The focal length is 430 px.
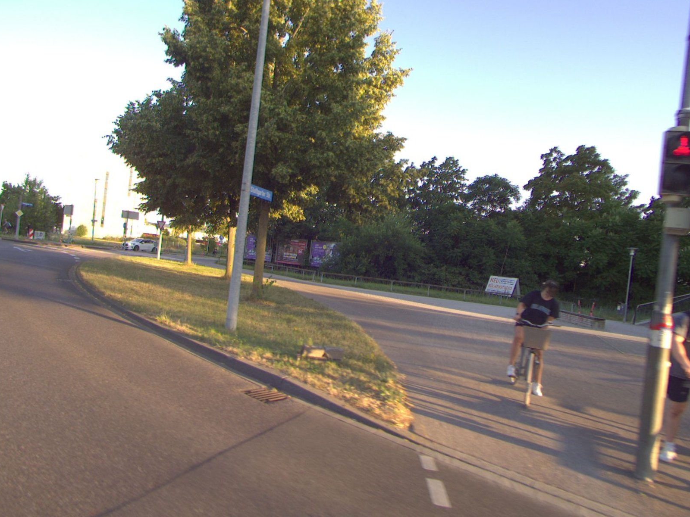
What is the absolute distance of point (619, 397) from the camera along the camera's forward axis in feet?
22.2

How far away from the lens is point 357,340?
8.94 metres

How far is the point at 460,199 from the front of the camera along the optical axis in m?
43.9

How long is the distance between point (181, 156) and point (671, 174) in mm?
11956

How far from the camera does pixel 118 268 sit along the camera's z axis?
19.2 metres

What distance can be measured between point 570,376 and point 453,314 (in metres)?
9.53

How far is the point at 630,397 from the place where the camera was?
685cm

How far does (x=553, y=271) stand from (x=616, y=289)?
18.3 ft

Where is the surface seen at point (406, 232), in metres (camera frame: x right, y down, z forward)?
(5.62, -2.24, 38.47)

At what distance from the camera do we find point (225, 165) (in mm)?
12192

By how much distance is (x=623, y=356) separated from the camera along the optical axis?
1080 centimetres

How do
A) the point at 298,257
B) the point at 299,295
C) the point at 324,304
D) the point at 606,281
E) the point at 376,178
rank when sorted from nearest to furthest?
the point at 376,178
the point at 324,304
the point at 299,295
the point at 606,281
the point at 298,257

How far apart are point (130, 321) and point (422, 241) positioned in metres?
38.8

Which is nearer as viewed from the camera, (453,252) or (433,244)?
(453,252)

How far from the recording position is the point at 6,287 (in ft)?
33.6

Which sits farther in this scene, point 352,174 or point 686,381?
point 352,174

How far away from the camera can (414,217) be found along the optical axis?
4554cm

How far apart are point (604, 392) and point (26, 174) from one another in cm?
6422

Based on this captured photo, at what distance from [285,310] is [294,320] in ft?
5.62

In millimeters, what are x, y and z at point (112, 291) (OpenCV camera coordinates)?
(-6043, 839, 11114)

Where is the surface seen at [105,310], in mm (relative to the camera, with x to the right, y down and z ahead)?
(-4996, 1055, 8910)

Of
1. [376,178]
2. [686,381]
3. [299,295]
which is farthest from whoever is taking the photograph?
[299,295]

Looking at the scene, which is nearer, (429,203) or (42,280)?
(42,280)
